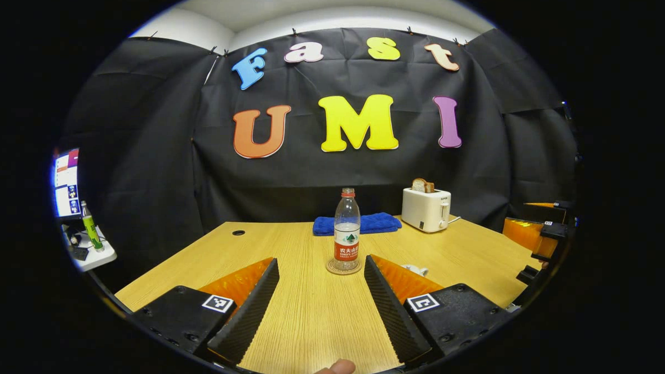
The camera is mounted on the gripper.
(1) So how far is the toaster near 426,208 from the coaster near 331,267?
Solution: It's about 0.388 m.
(2) Q: distance between pixel 241,138 and pixel 399,72?
Solution: roughly 0.867 m
(3) Which object, the coaster near 331,267 or pixel 399,72, has more distance to the camera?
Solution: Pixel 399,72 is the farther one.
